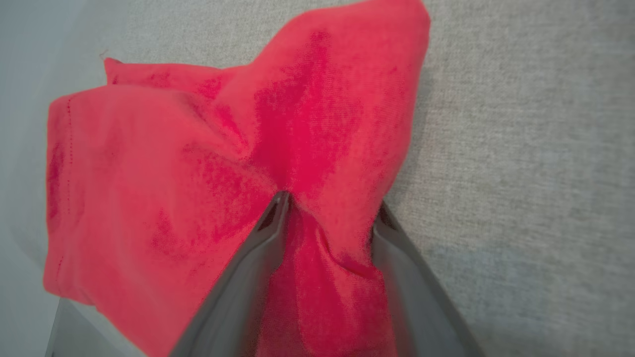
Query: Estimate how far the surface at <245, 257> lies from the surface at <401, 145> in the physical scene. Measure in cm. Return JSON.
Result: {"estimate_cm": 6}
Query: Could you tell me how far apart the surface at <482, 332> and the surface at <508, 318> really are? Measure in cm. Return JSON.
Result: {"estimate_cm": 1}
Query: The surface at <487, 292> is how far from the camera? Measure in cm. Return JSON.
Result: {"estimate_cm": 8}
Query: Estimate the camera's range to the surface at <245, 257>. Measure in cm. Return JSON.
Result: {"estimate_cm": 7}
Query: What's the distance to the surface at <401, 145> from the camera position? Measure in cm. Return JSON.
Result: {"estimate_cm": 9}
